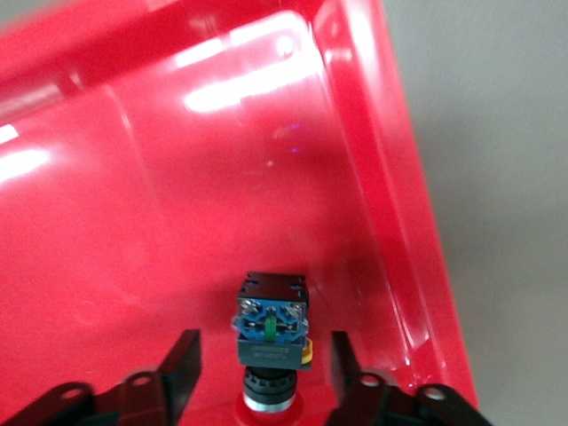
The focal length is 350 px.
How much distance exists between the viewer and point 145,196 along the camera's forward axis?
17.7 centimetres

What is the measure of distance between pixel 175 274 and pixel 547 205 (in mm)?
196

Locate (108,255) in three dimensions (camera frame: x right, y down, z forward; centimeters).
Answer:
(-9.8, 2.1, 18.8)

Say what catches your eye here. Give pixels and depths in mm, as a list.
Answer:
- tray floor (133, 223): 182 mm
- red-capped button (271, 333): 161 mm

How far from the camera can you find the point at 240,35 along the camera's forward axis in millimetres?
152

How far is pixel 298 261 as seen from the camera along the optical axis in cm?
18.3

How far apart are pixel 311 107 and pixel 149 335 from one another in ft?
0.518

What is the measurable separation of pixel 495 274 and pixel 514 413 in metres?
0.096

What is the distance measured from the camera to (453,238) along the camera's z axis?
17.7 cm

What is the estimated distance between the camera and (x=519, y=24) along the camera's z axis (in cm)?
14.7

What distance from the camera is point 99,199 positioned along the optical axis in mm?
179

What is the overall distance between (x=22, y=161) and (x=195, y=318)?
122mm

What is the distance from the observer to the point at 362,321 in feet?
0.629

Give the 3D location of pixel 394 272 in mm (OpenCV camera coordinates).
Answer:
(56, 29, 179)

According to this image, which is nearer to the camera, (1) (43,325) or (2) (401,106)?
(2) (401,106)

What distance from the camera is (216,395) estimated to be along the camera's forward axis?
0.700 ft

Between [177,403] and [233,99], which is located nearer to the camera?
[177,403]

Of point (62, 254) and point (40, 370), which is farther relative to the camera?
point (40, 370)
